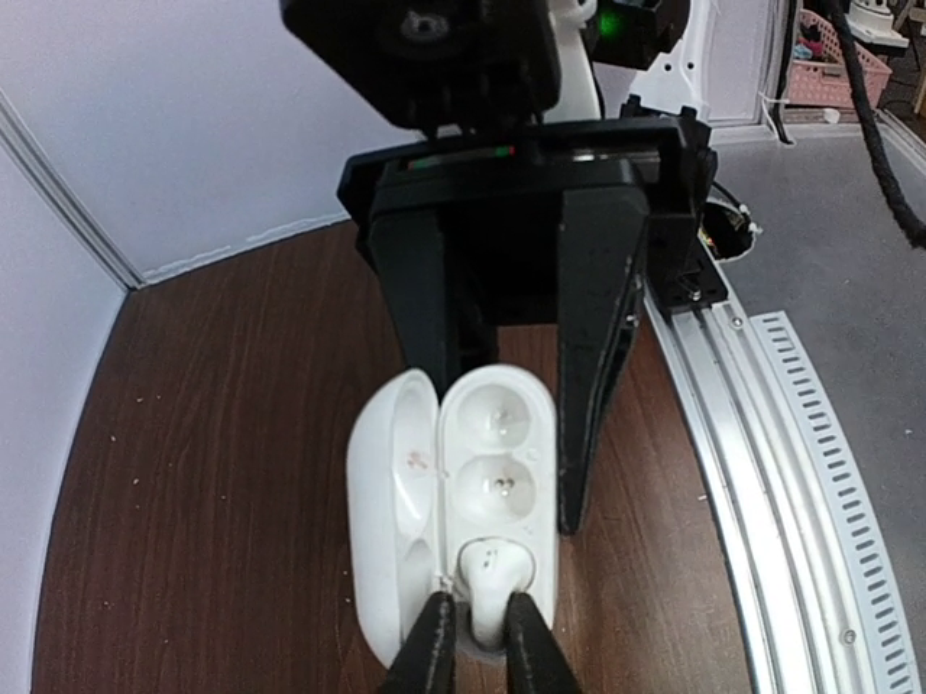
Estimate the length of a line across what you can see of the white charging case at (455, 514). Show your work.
True span: about 4.0 cm
Edge pixels: (350, 520), (554, 509)
Span in the image = sqrt((554 - 350)^2 + (520 - 509)^2) = 204 px
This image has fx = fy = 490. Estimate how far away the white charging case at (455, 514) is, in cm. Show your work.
Distance = focal length * true span / span in the image = 490 * 4.0 / 204 = 9.6 cm
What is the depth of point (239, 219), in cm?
62.8
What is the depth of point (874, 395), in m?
0.32
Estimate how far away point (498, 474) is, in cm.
9.7
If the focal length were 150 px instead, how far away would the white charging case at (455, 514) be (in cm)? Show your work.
Distance = focal length * true span / span in the image = 150 * 4.0 / 204 = 2.9 cm
